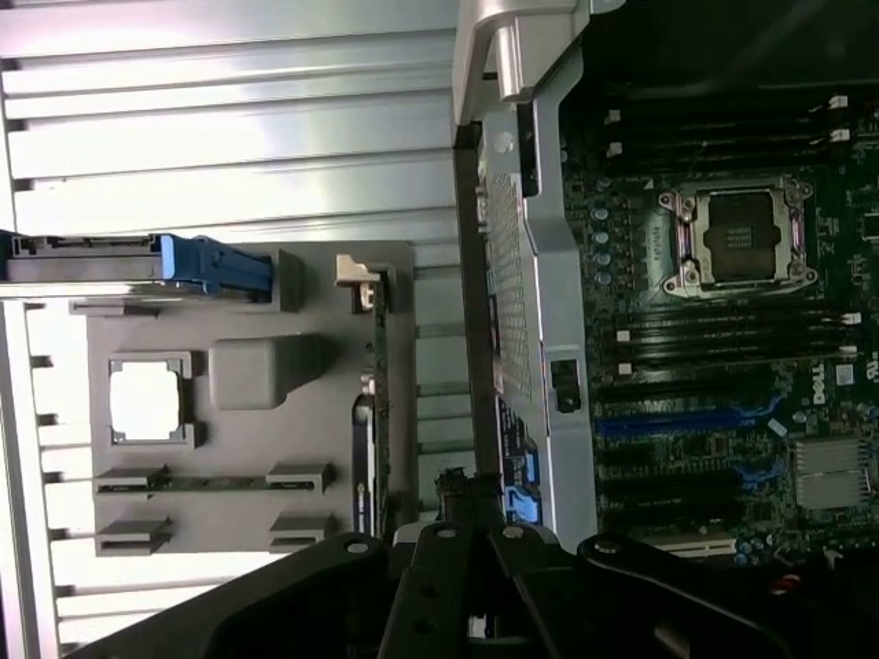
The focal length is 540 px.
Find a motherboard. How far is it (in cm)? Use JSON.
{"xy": [721, 213], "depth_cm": 34.6}
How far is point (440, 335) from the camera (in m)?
0.368
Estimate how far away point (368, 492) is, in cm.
29.0
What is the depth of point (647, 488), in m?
0.353
